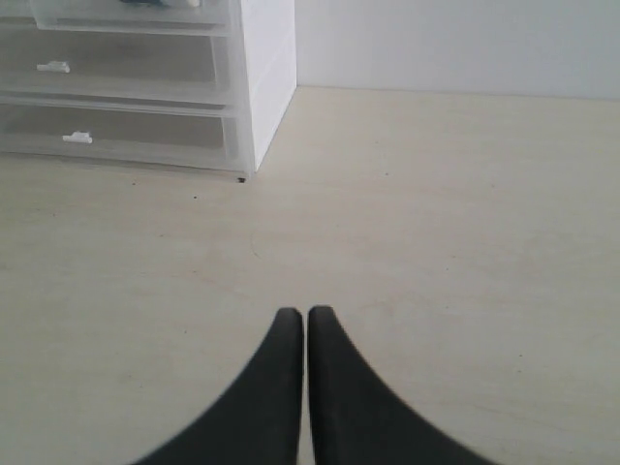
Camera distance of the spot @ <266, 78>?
19.7 in
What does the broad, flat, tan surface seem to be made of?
Light-coloured wood
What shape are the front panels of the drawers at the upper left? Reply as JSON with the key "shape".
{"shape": "rectangular"}
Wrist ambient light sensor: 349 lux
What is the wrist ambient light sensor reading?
349 lux
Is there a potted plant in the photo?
No, there is no potted plant in view.
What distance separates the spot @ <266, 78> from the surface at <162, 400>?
13.1 in
